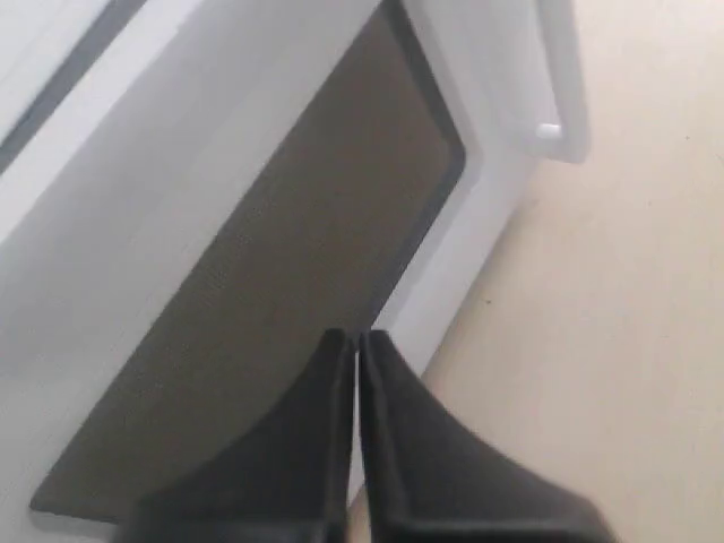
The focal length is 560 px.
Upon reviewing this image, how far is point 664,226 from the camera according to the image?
0.331 m

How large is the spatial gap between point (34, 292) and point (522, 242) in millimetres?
286

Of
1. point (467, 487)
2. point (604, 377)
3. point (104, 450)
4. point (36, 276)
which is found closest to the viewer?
point (467, 487)

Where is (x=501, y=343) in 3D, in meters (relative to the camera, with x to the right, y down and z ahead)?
(0.086, 0.058, 0.337)

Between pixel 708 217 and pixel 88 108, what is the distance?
1.055 ft

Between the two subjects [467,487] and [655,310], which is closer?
[467,487]

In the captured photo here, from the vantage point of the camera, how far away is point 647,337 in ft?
0.998

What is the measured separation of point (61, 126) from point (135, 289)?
54 mm

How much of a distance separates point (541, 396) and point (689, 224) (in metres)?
0.132

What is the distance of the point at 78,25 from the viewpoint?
203 mm

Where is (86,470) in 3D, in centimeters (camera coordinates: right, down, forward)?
(-9.1, 7.4, 18.7)

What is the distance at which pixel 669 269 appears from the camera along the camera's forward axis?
0.318 m

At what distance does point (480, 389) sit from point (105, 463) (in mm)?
208

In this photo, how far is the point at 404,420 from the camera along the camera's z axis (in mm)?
78

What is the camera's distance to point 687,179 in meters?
0.339

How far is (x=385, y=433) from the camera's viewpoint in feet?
0.244

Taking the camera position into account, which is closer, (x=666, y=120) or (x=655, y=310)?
(x=655, y=310)

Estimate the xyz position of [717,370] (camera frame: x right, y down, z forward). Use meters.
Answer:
(0.180, 0.062, 0.282)

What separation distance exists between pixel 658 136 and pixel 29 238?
0.356 meters

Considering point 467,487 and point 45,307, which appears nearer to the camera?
point 467,487

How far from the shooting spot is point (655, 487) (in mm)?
268

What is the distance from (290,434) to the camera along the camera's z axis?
0.242ft

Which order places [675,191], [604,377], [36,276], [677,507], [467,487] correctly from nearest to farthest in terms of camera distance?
[467,487], [36,276], [677,507], [604,377], [675,191]
